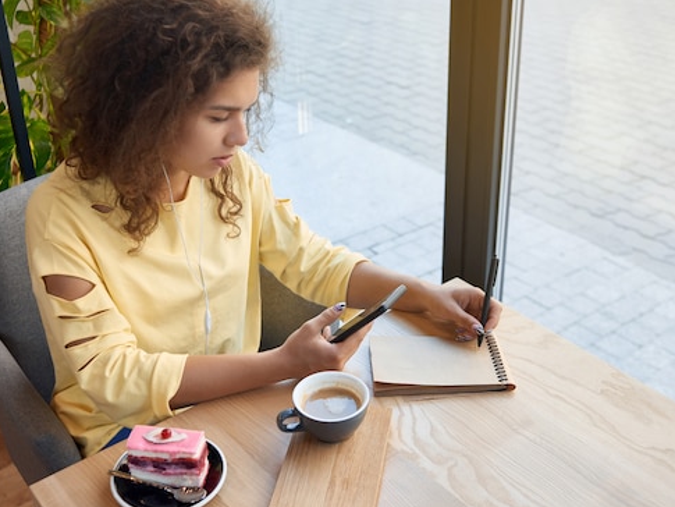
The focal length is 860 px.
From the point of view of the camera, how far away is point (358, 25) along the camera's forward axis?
2.30m

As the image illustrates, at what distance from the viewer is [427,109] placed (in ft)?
6.83

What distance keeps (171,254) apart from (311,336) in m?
0.29

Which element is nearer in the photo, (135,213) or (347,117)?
(135,213)

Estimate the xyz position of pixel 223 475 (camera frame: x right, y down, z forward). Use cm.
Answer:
(-14, 27, 104)

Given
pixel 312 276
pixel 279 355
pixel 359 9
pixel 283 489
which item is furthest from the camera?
pixel 359 9

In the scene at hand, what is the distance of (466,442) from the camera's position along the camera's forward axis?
1.11 meters

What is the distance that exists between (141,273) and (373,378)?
0.39m

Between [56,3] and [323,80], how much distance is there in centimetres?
81

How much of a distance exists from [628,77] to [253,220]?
0.73m

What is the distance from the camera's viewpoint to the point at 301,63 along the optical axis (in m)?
2.64

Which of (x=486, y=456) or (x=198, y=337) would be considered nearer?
(x=486, y=456)

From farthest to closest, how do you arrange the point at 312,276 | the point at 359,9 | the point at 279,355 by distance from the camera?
1. the point at 359,9
2. the point at 312,276
3. the point at 279,355

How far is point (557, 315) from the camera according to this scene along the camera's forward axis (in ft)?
6.28

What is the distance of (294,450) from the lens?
1076 mm

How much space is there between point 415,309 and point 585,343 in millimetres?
642

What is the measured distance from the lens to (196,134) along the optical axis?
1223 mm

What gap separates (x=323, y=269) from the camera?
1.49 m

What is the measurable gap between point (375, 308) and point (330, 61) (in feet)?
4.93

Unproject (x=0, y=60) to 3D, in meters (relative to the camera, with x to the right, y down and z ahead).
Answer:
(-0.68, -0.39, 1.70)

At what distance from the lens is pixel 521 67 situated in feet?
5.39

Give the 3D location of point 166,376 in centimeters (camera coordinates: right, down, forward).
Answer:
(-24, 17, 119)

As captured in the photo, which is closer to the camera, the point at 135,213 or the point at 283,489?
the point at 283,489
